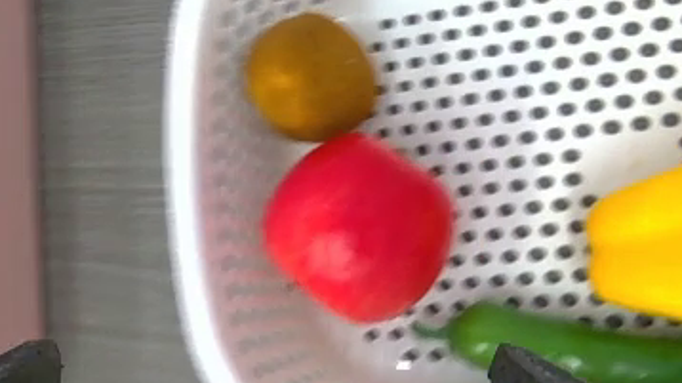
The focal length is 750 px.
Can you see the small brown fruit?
yes

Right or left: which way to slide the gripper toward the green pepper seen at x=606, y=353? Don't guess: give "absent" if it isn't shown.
right

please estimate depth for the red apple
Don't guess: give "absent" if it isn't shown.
approx. 11.2 inches

